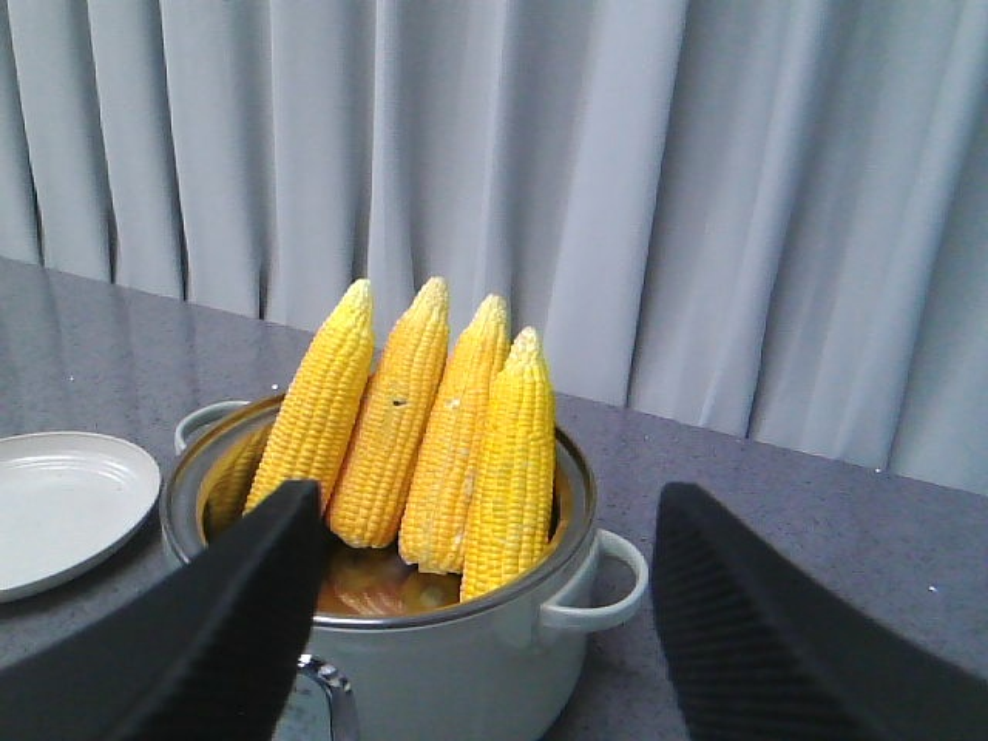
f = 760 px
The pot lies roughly 254 millimeters from the fingertips.
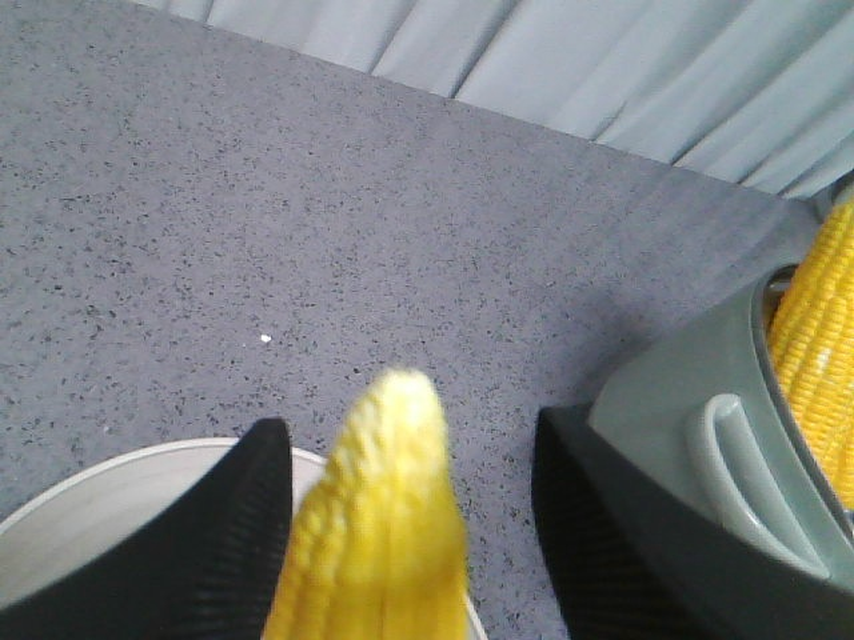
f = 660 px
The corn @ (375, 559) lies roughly 25 millimeters from the fingertips.
